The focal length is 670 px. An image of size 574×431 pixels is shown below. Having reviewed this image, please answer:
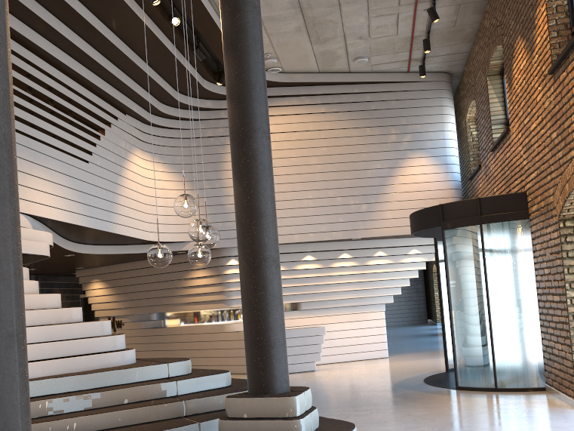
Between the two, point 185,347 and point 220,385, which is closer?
point 220,385

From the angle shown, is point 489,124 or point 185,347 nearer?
point 489,124

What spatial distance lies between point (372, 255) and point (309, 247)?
1.58 meters

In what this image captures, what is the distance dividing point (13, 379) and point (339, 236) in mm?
12555

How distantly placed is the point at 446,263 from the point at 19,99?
6430 millimetres

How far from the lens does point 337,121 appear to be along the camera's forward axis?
14.3 meters

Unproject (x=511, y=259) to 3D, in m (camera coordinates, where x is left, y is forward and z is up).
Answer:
(-3.16, 9.45, -0.62)

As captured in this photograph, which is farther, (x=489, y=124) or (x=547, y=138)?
(x=489, y=124)

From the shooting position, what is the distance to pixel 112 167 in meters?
11.5

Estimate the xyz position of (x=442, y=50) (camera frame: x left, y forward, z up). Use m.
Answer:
(-3.02, 13.37, 3.21)

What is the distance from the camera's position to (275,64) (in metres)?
13.3

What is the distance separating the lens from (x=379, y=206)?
46.4 ft

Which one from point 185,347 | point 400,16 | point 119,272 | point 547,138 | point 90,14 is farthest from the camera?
point 119,272

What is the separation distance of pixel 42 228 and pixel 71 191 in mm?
748

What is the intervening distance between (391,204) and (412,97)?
233cm

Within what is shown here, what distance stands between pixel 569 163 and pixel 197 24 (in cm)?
608

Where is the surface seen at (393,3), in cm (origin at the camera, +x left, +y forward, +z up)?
(-171, 1106, 340)

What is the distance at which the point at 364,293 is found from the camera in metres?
15.3

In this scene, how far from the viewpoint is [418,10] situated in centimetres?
1140

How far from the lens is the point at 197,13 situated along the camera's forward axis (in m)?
10.3

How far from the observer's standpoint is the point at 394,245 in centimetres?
1497

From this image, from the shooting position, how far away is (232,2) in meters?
6.12

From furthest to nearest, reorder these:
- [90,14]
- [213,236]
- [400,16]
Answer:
[400,16], [90,14], [213,236]
